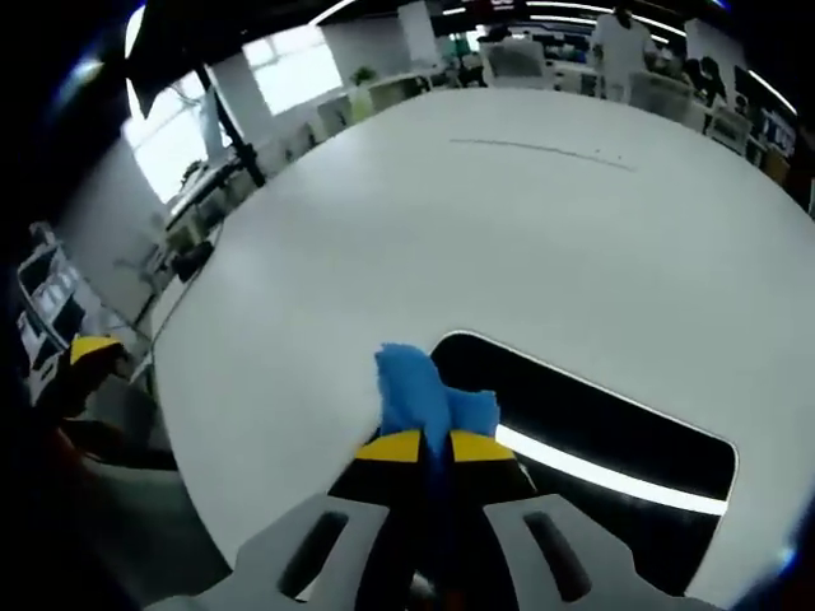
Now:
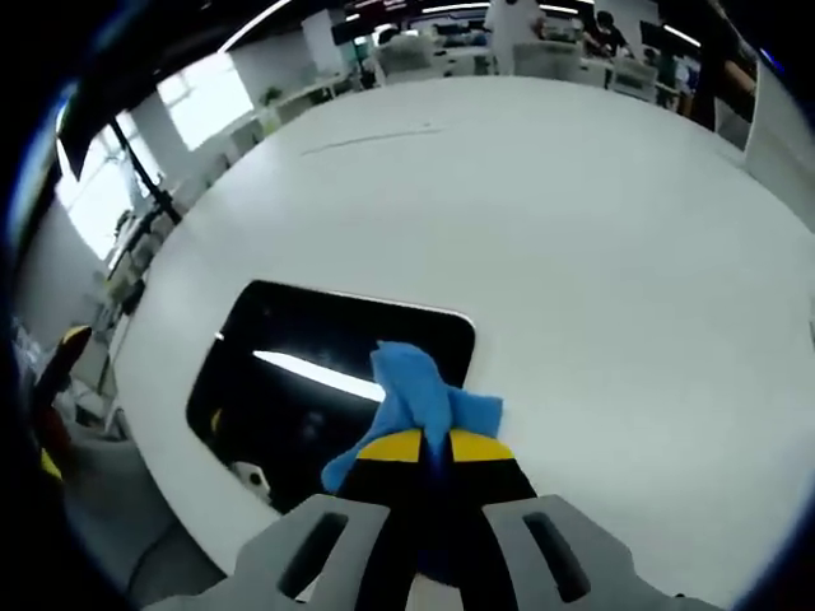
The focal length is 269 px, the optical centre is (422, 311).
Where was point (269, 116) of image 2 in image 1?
[359, 95]
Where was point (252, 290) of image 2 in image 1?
[459, 357]
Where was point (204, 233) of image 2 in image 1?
[308, 207]
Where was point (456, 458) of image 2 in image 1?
on the gripper
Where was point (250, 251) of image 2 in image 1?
[422, 267]
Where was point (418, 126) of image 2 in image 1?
[609, 155]
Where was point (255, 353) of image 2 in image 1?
hidden
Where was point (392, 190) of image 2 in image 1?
[640, 249]
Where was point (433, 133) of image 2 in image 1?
[634, 172]
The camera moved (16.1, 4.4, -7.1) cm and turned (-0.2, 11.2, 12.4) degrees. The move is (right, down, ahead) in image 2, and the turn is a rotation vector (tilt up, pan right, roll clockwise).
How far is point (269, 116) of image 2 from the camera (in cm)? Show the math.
Same point in image 1: (359, 95)
Lens distortion: too large to triangulate
Depth ≈ 245.0 cm
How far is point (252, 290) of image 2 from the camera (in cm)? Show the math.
Same point in image 1: (459, 357)
Lens distortion: too large to triangulate
Depth ≈ 22.2 cm
